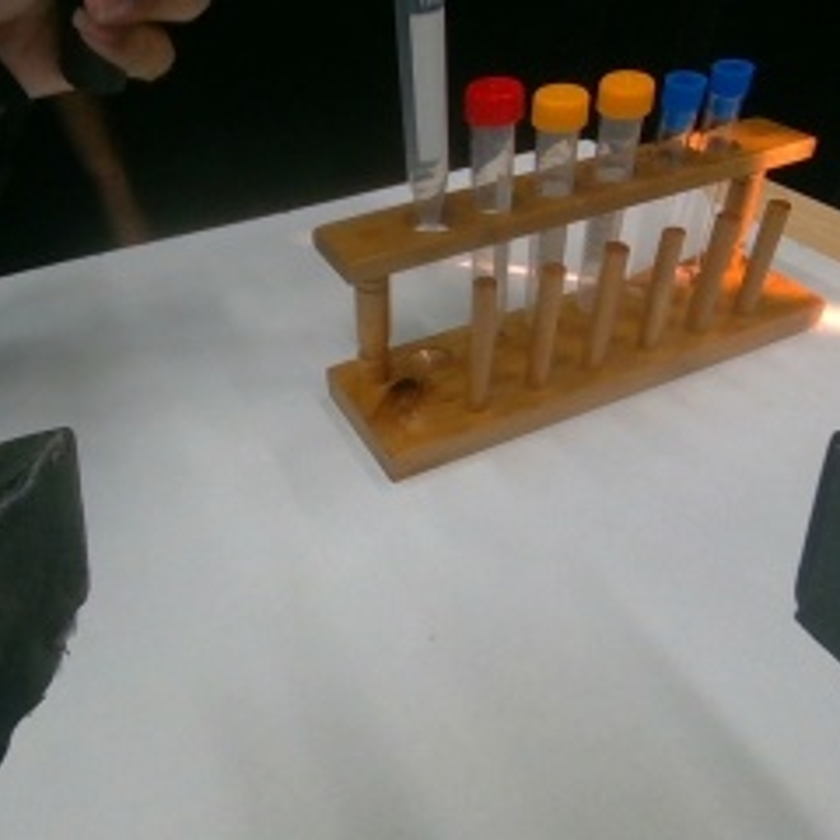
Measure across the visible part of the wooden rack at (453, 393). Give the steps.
True size ≈ 19.2 cm
Edges: (357, 353), (774, 245)
Apparent size = √((774 - 357)² + (353 - 245)²) = 431 px
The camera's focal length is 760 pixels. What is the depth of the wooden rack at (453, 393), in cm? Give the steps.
Distance = focal length · true size / apparent size = 760 · 19.2 / 431 = 33.9 cm
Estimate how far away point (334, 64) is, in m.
1.021
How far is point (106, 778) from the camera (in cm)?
22.1
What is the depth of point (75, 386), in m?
0.371
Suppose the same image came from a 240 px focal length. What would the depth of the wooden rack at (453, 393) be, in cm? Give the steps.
Distance = focal length · true size / apparent size = 240 · 19.2 / 431 = 10.7 cm
